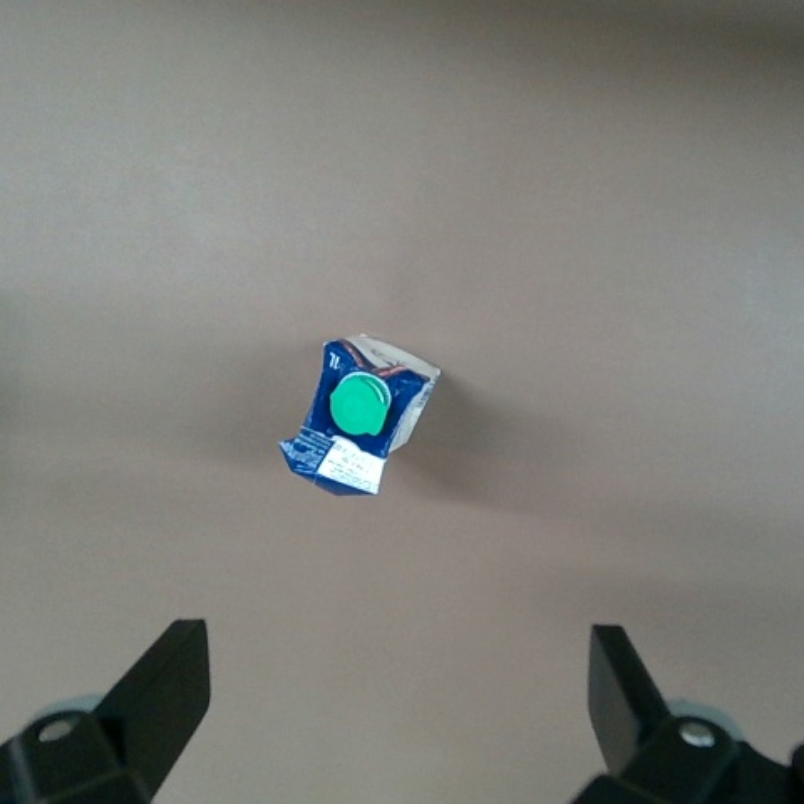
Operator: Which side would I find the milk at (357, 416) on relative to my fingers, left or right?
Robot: left
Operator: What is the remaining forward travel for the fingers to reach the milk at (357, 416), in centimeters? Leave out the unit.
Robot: 19.2
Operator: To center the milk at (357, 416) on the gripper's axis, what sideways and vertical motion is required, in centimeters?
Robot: left 3.6; up 3.2
